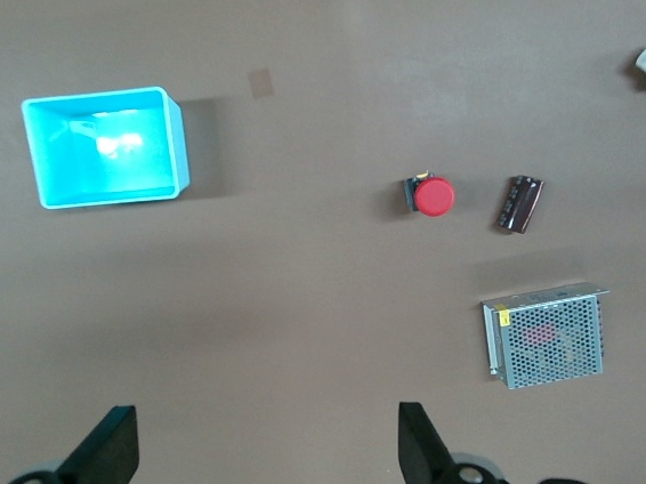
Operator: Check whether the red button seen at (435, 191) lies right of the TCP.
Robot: yes
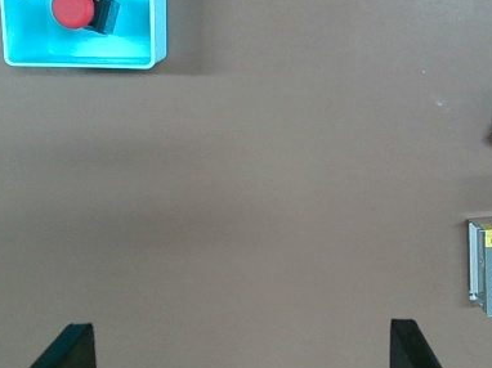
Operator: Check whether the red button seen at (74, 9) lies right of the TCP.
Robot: no
